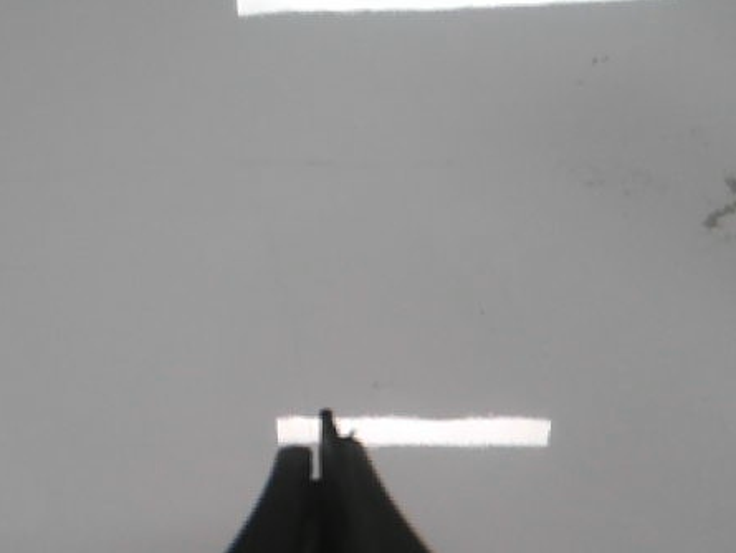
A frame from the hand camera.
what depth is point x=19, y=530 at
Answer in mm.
around 328 millimeters

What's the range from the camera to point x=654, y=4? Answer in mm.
around 391 millimeters

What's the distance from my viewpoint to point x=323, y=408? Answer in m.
around 0.343 meters

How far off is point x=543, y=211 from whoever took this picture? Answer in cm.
around 36.7 centimeters

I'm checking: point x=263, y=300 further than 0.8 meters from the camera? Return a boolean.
false

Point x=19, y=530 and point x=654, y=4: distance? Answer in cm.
around 36.4 centimeters

